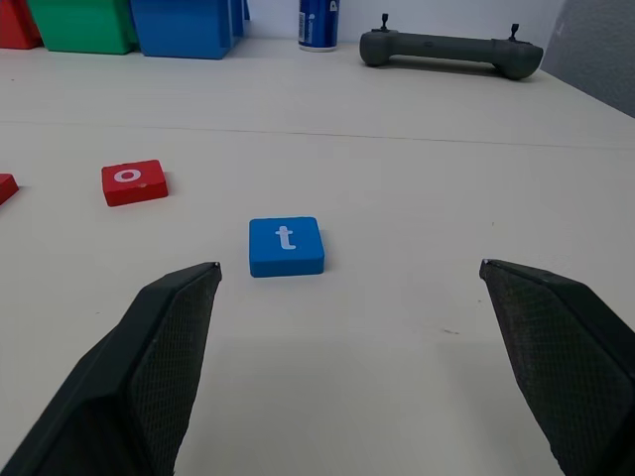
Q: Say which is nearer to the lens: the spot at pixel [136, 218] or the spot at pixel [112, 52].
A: The spot at pixel [136, 218], it seems.
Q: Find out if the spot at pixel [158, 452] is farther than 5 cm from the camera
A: yes
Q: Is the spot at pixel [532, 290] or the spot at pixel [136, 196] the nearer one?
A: The spot at pixel [532, 290], I think.
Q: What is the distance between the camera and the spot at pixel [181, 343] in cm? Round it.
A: Roughly 7 cm from the viewpoint.
